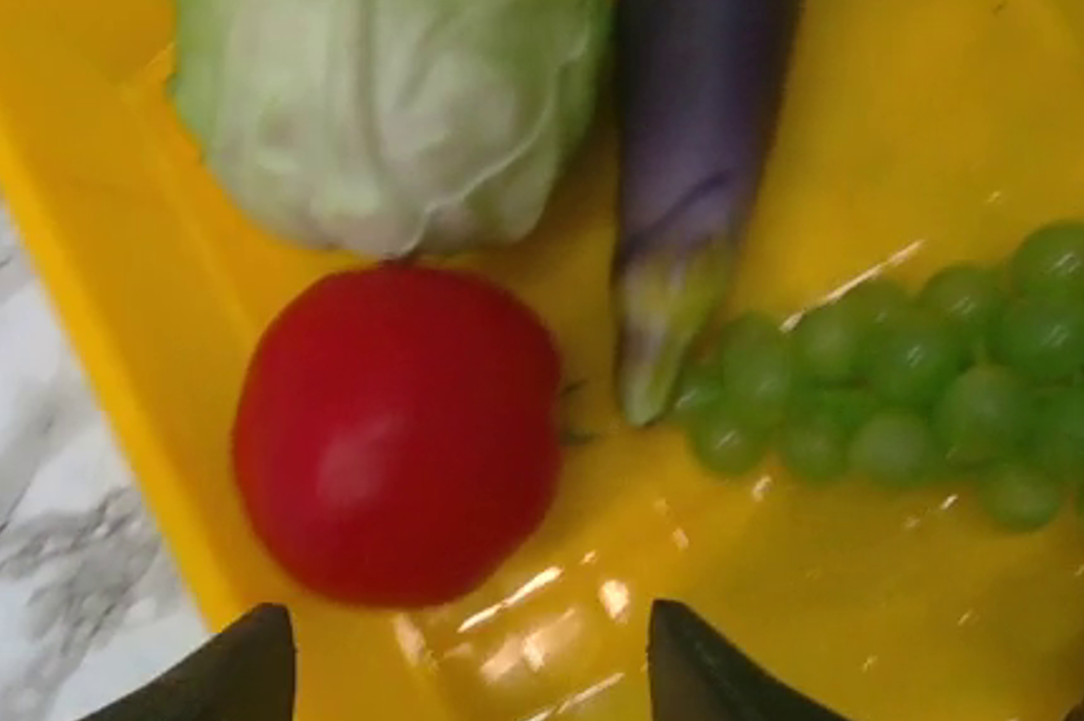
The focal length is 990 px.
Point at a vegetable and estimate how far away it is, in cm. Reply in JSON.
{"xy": [389, 56], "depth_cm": 19.0}
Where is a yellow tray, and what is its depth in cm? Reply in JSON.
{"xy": [1022, 56], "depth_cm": 22.8}
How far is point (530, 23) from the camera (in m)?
0.200
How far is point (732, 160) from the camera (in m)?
0.215
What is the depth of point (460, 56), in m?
0.193
